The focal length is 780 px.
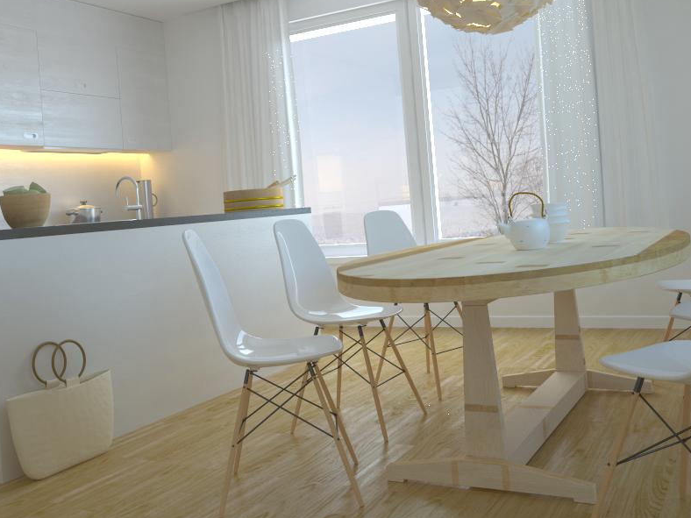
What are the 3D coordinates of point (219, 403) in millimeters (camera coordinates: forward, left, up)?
(3956, 631, -721)

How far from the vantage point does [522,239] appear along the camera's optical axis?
2809mm

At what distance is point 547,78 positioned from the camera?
5.17 metres

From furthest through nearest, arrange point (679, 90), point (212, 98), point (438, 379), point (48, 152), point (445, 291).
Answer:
point (212, 98)
point (48, 152)
point (679, 90)
point (438, 379)
point (445, 291)

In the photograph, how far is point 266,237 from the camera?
4553 mm

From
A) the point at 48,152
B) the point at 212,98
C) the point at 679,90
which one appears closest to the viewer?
the point at 679,90

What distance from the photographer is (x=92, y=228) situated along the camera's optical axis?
3.38m

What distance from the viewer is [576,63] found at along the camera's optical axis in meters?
5.03

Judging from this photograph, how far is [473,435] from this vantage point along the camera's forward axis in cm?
258

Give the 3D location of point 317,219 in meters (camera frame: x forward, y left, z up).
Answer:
(6.30, 0.23, 0.32)

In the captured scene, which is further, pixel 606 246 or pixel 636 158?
pixel 636 158

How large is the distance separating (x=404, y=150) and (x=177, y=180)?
7.11 feet

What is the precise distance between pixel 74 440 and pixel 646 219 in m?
3.63

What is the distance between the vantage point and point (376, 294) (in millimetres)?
2215

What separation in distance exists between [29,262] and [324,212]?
11.1ft

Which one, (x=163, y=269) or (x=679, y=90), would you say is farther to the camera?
(x=679, y=90)

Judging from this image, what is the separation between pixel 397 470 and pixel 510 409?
949mm

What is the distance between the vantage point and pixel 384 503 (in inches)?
98.6

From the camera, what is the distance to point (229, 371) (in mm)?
4210

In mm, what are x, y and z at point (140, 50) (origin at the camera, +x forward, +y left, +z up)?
(6495, 1755, 1785)

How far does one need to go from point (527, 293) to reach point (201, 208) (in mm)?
4964

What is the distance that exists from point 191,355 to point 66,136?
2.67 metres
